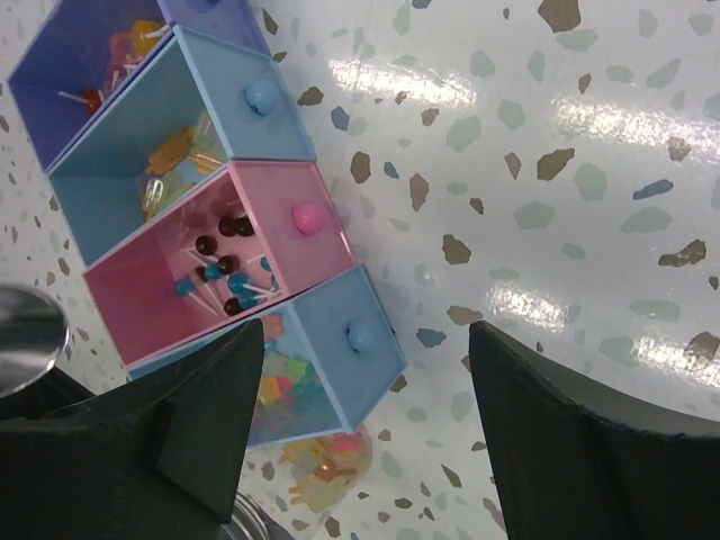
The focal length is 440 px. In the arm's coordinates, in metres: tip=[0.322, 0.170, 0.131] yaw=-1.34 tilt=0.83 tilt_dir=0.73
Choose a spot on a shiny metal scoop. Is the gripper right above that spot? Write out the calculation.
Shiny metal scoop: at (34, 325)
Going straight down, the gripper lands at: (465, 276)
Error right in the image ≈ -0.135 m
Error up in the image ≈ -0.007 m
Image right, in the arm's axes = (cos(yaw), sin(yaw)) = (cos(-1.34), sin(-1.34)) = (0.229, -0.973)
Image up, in the arm's axes = (-sin(yaw), cos(yaw)) = (0.973, 0.229)
Move = error right × image right + error up × image up = -0.135 × (0.229, -0.973) + (-0.007) × (0.973, 0.229) = (-0.038, 0.130) m
Target = tip + move = (0.322, 0.170) + (-0.038, 0.130) = (0.284, 0.300) m
Length of the move = √((-0.038)² + 0.130²) = 0.135 m
Lined up (within 0.02 m)? 0.135 ≥ 0.02, so no
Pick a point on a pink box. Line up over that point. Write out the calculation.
Pink box: at (284, 197)
Going straight down, the gripper lands at: (465, 276)
Error right in the image ≈ -0.091 m
Error up in the image ≈ 0.045 m
Image right, in the arm's axes = (cos(yaw), sin(yaw)) = (cos(-1.34), sin(-1.34)) = (0.229, -0.973)
Image up, in the arm's axes = (-sin(yaw), cos(yaw)) = (0.973, 0.229)
Move = error right × image right + error up × image up = -0.091 × (0.229, -0.973) + 0.045 × (0.973, 0.229) = (0.023, 0.099) m
Target = tip + move = (0.322, 0.170) + (0.023, 0.099) = (0.345, 0.269) m
Length of the move = √(0.023² + 0.099²) = 0.102 m
Lined up before the move (within 0.02 m)? 0.102 ≥ 0.02, so no
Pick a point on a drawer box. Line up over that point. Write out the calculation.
Drawer box: at (69, 59)
Going straight down, the gripper lands at: (465, 276)
Error right in the image ≈ -0.274 m
Error up in the image ≈ 0.142 m
Image right, in the arm's axes = (cos(yaw), sin(yaw)) = (cos(-1.34), sin(-1.34)) = (0.229, -0.973)
Image up, in the arm's axes = (-sin(yaw), cos(yaw)) = (0.973, 0.229)
Move = error right × image right + error up × image up = -0.274 × (0.229, -0.973) + 0.142 × (0.973, 0.229) = (0.075, 0.299) m
Target = tip + move = (0.322, 0.170) + (0.075, 0.299) = (0.397, 0.469) m
Length of the move = √(0.075² + 0.299²) = 0.308 m
Lined up before the move (within 0.02 m)? 0.308 ≥ 0.02, so no
